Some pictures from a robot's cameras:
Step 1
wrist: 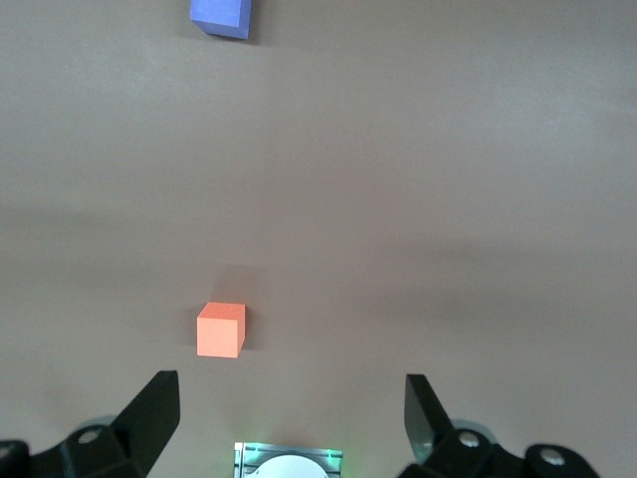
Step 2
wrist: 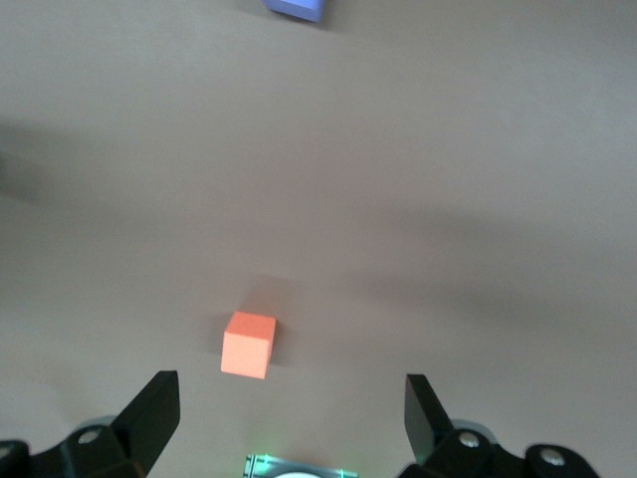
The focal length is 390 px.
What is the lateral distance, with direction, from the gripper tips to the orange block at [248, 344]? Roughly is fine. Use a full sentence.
The sideways correction needed to align the end effector with the orange block at [248, 344] is 8 centimetres to the left.

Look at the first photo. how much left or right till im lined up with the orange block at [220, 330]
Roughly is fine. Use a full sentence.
The side-to-side move that centers the gripper on the orange block at [220, 330] is 13 centimetres to the left.

